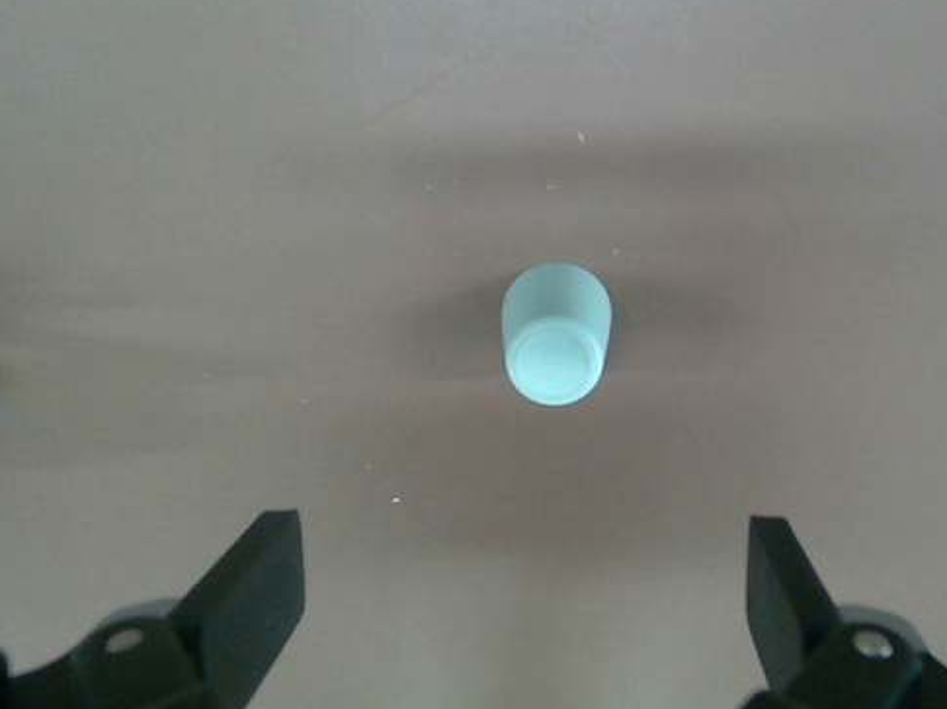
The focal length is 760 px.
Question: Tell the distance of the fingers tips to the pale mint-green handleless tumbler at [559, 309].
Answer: Around 281 millimetres, I'd say.

